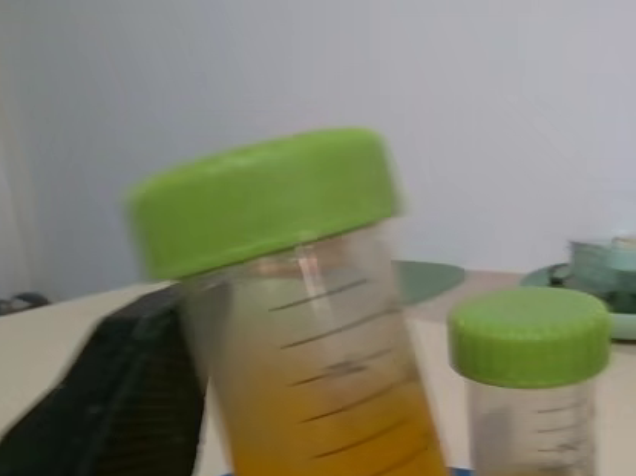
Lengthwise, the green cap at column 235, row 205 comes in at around 1.4 inches.
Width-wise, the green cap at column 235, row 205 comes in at 0.5 inches.
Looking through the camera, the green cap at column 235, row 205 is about 3.0 inches away.
